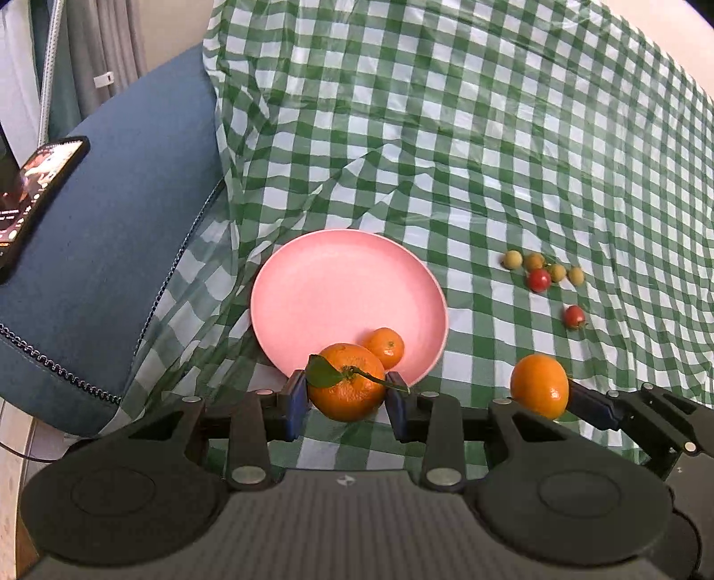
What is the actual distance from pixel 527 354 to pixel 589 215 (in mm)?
355

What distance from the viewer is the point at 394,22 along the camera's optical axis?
42.0 cm

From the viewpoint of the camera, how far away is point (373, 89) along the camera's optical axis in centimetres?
48.5

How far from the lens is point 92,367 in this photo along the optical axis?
0.605ft

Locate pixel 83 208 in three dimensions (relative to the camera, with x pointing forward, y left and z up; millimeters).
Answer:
(194, 211, 71)

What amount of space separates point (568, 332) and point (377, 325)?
0.873 feet

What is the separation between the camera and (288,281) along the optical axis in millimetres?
343

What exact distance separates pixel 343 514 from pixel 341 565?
1.2 cm

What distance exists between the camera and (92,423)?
0.179 m

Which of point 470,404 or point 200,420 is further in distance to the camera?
point 470,404

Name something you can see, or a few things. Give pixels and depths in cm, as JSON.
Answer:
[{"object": "pink plate", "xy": [313, 286], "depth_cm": 35.0}, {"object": "green checked cloth", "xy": [491, 134], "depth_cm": 50.8}, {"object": "leafy tangerine", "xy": [346, 384], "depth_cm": 12.8}]

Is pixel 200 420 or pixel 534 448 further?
pixel 200 420

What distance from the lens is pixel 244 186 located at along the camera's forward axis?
0.415 m

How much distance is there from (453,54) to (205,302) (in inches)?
21.89

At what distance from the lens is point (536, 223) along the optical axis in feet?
1.553

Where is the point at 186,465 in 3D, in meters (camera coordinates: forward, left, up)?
(0.057, 0.034, -0.035)

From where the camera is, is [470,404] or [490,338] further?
[490,338]

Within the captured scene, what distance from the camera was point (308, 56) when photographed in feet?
1.453
